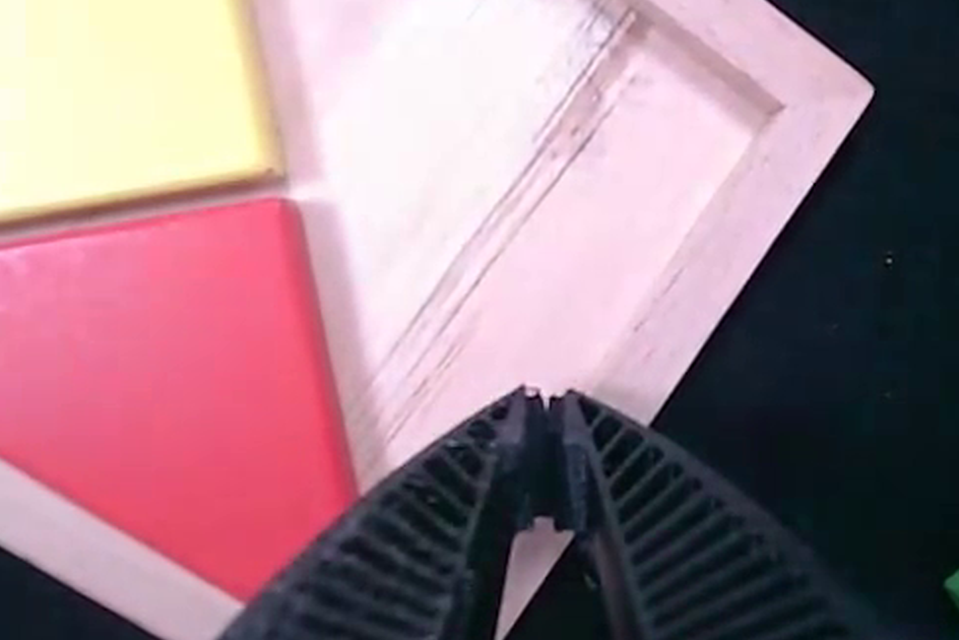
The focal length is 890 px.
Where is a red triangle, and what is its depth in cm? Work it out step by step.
Location: (162, 373)
Endpoints: (126, 222), (194, 570)
Span in pixels = sqrt((194 - 126)^2 + (570 - 222)^2) = 355 px
Real span ≈ 4.9 cm
Distance = focal length * real span / span in pixels = 890 * 4.9 / 355 = 12.3 cm
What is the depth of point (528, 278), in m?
0.136
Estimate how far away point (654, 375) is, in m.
0.135
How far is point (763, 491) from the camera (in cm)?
13.9
